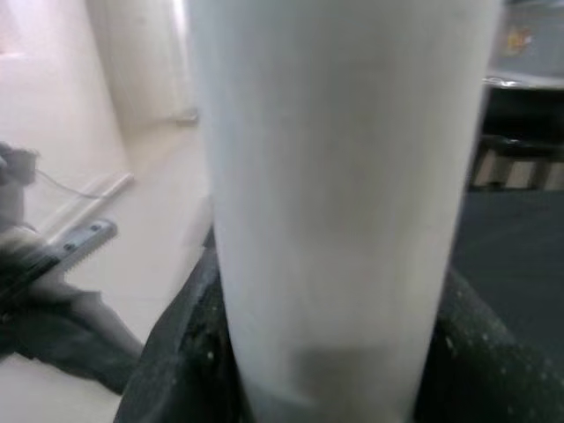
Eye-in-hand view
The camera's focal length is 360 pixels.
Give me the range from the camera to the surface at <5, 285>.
~185 mm
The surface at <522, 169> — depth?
~893 mm
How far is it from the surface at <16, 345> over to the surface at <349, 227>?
~206 mm
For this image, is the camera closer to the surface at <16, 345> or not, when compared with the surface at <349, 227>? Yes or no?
no
